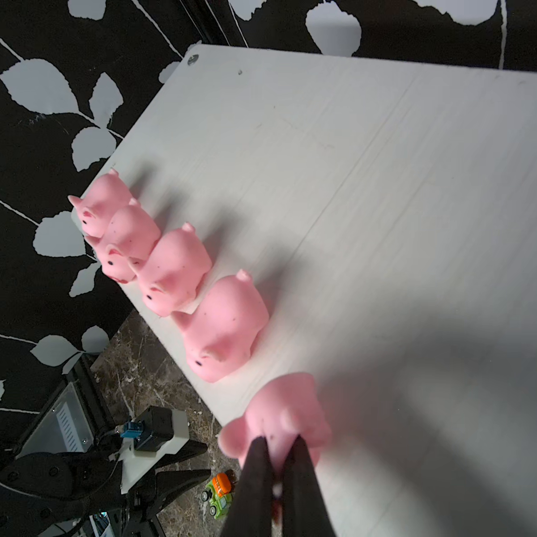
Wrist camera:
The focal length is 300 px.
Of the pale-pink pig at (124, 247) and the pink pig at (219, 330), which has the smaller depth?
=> pink pig
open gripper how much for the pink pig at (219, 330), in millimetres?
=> 38
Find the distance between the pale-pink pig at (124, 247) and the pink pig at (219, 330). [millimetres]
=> 99
